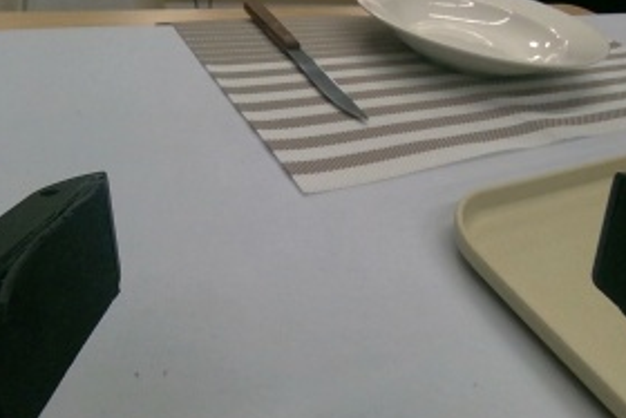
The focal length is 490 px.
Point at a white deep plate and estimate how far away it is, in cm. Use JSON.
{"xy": [486, 30], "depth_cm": 46.7}
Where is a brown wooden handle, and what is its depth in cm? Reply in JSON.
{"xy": [262, 19], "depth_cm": 41.2}
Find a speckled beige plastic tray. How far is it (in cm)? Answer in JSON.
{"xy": [528, 220], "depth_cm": 24.0}
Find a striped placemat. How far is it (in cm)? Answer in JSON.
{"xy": [450, 117], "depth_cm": 32.6}
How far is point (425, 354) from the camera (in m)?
0.172
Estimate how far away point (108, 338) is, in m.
0.161
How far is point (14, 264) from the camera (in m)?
0.062
